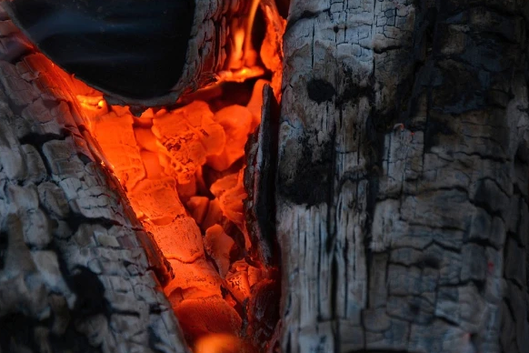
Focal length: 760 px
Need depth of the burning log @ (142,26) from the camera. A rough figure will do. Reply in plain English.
Depth: 38 cm.
